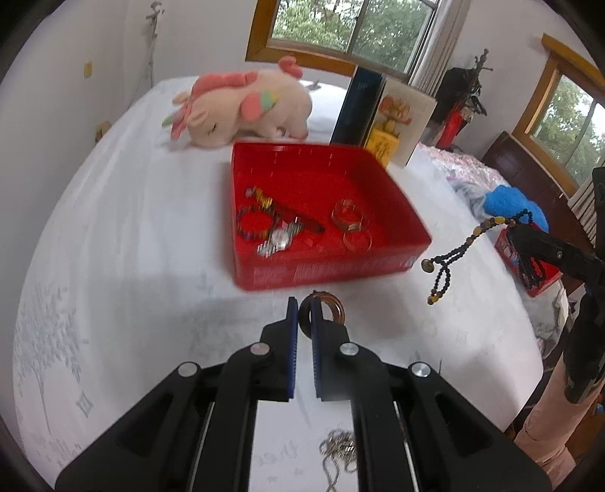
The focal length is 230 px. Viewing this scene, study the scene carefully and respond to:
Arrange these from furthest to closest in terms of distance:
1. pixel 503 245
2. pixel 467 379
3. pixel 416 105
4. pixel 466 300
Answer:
pixel 503 245 > pixel 416 105 > pixel 466 300 > pixel 467 379

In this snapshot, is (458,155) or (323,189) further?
(458,155)

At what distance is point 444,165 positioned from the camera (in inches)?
60.19

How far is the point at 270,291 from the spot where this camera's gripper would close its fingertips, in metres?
0.140

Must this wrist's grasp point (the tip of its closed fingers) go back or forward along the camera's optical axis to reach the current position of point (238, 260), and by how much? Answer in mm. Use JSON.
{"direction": "forward", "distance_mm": 87}

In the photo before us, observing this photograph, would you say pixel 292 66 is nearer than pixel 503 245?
Yes

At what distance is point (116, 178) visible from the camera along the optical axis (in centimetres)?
32.5

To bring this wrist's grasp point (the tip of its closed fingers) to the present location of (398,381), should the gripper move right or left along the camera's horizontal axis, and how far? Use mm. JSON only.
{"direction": "right", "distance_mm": 33}

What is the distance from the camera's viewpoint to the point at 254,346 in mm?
80

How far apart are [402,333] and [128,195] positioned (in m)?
0.470

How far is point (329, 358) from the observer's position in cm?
7.5

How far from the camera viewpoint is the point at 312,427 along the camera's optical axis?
181mm

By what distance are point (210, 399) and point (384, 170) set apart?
393mm

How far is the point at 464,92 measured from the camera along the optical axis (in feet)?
4.868

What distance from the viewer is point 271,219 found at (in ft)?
1.093

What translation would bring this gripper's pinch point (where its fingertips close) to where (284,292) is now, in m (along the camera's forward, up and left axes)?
(0.137, -0.016, 0.022)

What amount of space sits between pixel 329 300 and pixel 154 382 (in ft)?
0.665

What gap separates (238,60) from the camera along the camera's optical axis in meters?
1.252

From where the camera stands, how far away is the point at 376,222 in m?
0.379

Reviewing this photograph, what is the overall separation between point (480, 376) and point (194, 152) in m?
0.641

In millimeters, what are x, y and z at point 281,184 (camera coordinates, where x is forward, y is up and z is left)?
(390, 112, 39)

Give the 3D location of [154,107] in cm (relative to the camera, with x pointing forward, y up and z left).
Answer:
(53.5, 46.2, 48.5)

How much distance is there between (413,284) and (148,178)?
1.569 ft

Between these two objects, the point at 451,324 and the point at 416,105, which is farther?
the point at 416,105

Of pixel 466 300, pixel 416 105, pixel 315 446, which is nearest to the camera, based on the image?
pixel 315 446

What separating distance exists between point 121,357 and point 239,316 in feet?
0.495

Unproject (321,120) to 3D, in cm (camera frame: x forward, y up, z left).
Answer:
(61.6, 38.2, -5.3)
